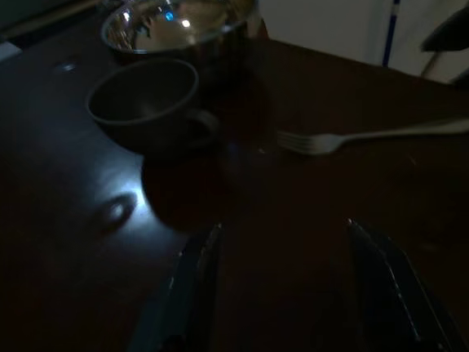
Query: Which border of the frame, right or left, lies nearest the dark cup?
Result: left
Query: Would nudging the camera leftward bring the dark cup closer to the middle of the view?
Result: yes
